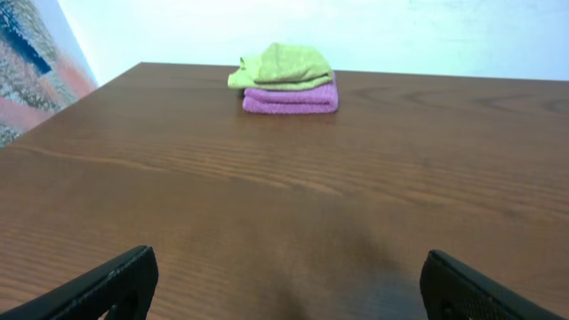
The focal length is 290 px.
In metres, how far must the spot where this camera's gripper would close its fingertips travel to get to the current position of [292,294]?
0.16

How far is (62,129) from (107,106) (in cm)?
8.3

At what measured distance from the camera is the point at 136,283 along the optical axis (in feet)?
0.28

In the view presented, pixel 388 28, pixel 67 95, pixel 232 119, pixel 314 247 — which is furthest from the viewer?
pixel 67 95

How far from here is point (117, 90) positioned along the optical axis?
0.57 meters

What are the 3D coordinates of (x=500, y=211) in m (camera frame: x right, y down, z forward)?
(0.217, 0.051, 0.290)

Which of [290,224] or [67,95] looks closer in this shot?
[290,224]

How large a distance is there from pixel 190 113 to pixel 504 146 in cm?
45.9

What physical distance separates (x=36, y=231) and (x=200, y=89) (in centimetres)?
34.2

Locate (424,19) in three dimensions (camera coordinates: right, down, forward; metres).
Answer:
(0.249, -0.255, 0.516)

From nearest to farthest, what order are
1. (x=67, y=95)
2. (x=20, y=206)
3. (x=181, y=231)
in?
(x=181, y=231), (x=20, y=206), (x=67, y=95)

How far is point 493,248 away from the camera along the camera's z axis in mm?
258

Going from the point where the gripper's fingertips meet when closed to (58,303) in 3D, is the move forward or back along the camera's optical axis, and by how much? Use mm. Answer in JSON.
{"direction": "back", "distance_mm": 37}

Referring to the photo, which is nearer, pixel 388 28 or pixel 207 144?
pixel 207 144

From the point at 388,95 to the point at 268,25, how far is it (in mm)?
283

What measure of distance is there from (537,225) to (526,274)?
63 mm

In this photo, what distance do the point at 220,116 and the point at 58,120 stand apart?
286 mm

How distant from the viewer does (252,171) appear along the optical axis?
1.179ft

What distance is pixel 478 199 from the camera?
30.3 cm

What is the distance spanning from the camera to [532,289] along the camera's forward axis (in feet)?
0.75

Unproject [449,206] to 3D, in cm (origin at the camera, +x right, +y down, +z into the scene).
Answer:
(16.9, 4.8, 29.8)

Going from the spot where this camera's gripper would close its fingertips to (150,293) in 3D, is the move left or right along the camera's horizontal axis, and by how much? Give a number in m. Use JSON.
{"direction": "left", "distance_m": 0.044}

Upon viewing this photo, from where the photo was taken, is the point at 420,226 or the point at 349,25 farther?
the point at 349,25

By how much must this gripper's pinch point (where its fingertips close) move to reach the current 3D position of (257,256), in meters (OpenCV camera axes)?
(-0.026, 0.055, 0.171)

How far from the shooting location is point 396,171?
34.4 cm

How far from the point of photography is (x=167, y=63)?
67.2 cm

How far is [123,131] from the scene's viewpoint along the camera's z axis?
450 millimetres
